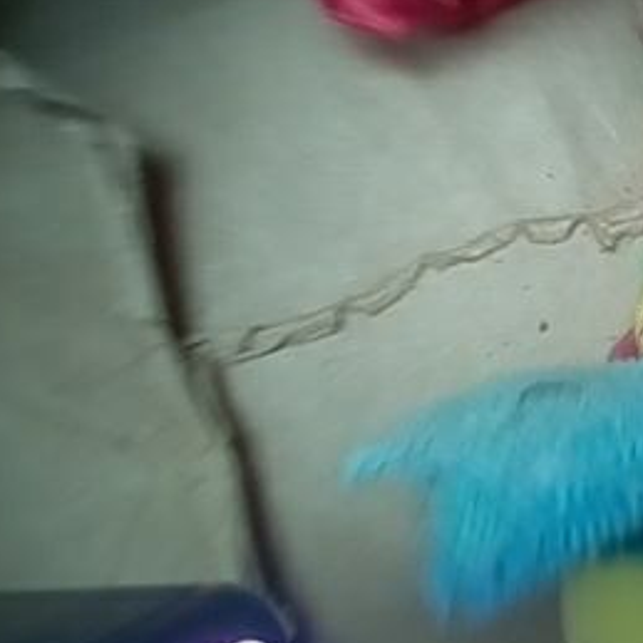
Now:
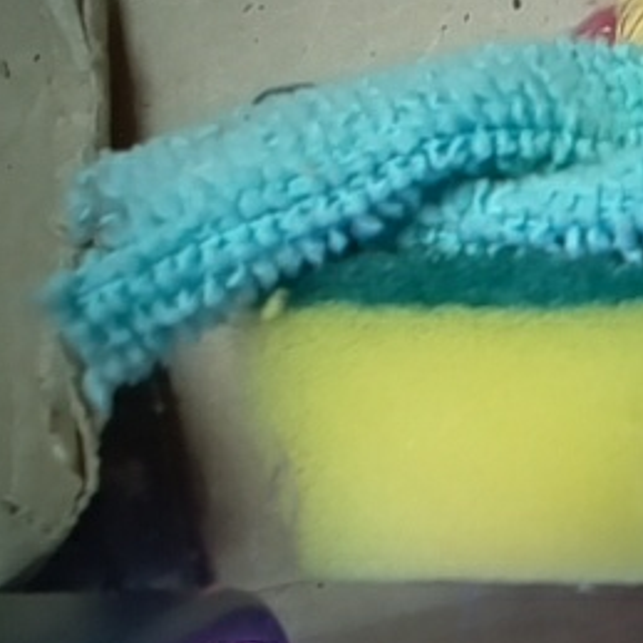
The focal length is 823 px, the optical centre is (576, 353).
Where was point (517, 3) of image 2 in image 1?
[544, 327]
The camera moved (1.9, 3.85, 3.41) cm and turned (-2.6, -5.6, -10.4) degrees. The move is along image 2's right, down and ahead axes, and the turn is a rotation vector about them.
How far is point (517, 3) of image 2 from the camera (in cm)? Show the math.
Match in image 1: (544, 327)
Lens distortion: small
With the camera's turn undone = (544, 327) rotated by (2.6, 5.6, 10.4) degrees = (633, 292)
Shift in y = 292 - 3 = 289 px
Pixels from centre = 292 - 353 = -61 px
Depth = (focal length * move down - pixels from centre * move ahead) / shift = (823 * 3.85 - (-61) * 3.41) / 289 = (3168.55 - (-208.01)) / 289 = 3376.56 / 289 = 11.7 cm
